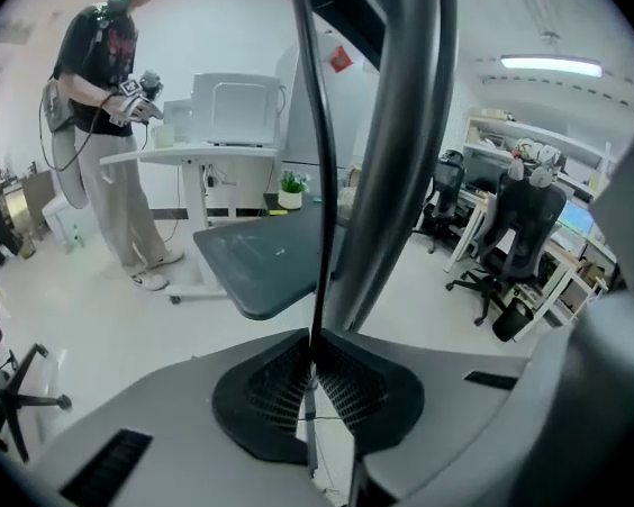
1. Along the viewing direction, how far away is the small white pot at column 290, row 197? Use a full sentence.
From where the picture was taken, the small white pot at column 290, row 197 is about 81.6cm away.
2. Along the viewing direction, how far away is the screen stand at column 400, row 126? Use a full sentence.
From where the picture was taken, the screen stand at column 400, row 126 is about 11.6cm away.
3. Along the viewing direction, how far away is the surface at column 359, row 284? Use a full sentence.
From where the picture was taken, the surface at column 359, row 284 is about 21.9cm away.
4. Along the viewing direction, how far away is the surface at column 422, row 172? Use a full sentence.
From where the picture was taken, the surface at column 422, row 172 is about 13.1cm away.
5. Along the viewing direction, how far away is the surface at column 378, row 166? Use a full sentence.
From where the picture was taken, the surface at column 378, row 166 is about 14.1cm away.
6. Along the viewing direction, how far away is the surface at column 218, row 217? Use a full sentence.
From where the picture was taken, the surface at column 218, row 217 is about 154.2cm away.
